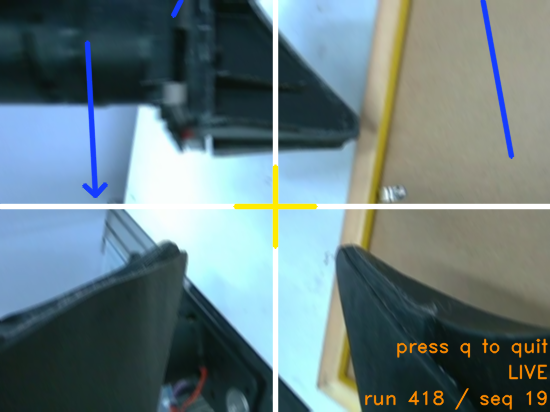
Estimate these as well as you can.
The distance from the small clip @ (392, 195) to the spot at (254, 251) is 13.7 centimeters.
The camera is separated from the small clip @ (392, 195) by 22.3 centimeters.
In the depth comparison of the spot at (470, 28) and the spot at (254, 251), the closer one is the spot at (470, 28).
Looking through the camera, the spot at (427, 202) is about 20.8 centimeters away.
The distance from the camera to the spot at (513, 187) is 17.7 centimeters.
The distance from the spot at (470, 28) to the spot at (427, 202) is 9.2 centimeters.
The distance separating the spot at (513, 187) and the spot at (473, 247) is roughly 3.5 centimeters.
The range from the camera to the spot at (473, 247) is 19.0 centimeters.
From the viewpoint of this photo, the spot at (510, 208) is 17.8 centimeters away.
